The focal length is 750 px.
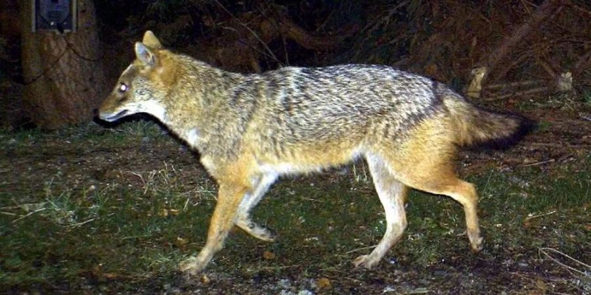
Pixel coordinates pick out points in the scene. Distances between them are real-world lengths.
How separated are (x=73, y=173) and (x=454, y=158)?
10.9ft

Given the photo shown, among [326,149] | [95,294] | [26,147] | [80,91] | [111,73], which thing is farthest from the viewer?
[111,73]

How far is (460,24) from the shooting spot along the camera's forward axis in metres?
10.6

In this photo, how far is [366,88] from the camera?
5258 mm

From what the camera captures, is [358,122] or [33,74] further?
[33,74]

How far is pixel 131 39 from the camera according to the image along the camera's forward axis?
13.3 m

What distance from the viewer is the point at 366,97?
5.21 m

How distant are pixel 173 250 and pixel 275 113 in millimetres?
1215

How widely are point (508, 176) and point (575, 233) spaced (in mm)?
1186

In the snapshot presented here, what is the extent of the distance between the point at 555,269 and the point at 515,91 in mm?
5041

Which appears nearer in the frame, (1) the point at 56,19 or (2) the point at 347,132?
(2) the point at 347,132

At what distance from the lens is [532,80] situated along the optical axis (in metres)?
10.0

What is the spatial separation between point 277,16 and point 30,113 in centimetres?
490

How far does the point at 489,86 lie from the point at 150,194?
5.39 metres

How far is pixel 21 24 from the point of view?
9.31m

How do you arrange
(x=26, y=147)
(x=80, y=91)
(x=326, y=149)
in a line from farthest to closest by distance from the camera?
(x=80, y=91)
(x=26, y=147)
(x=326, y=149)

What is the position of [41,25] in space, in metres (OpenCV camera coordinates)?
(-2.95, -1.43, 8.69)

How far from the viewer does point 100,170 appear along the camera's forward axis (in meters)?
6.64

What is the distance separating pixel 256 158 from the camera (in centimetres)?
532

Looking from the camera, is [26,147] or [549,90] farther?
[549,90]

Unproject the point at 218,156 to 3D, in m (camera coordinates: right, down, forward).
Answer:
(-0.54, 0.06, 5.22)

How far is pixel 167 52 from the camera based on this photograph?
18.2ft

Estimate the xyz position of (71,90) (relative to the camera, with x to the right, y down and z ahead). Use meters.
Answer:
(-2.77, -0.70, 9.23)
